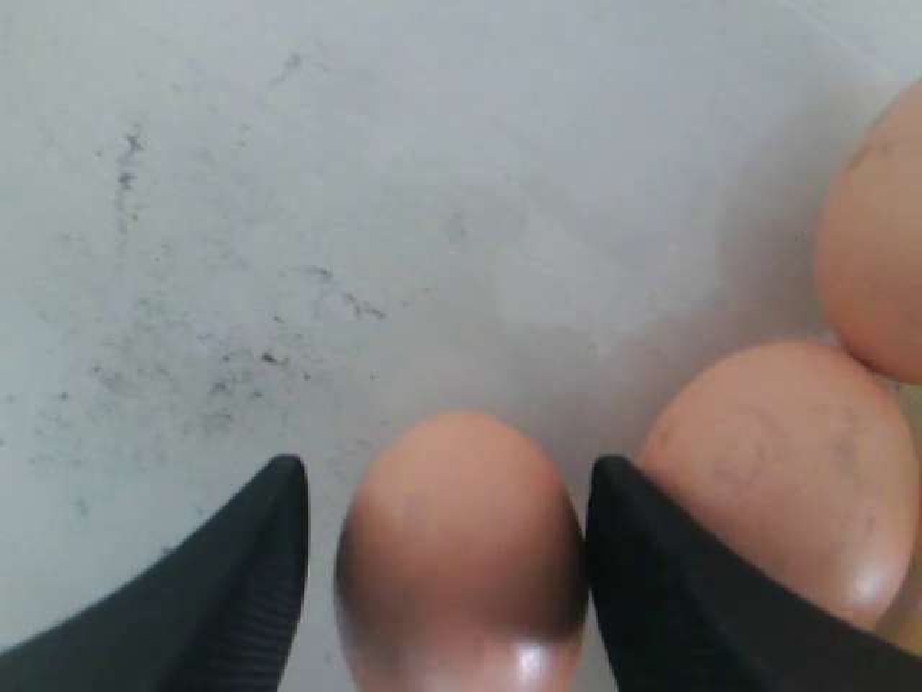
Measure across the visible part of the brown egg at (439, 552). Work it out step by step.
True size ≈ 3.8 cm
Opposite edges: (339, 552), (581, 552)
Size in pixels = 581 - 339 = 242 px
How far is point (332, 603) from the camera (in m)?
0.145
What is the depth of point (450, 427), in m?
0.116
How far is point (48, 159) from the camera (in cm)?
13.6
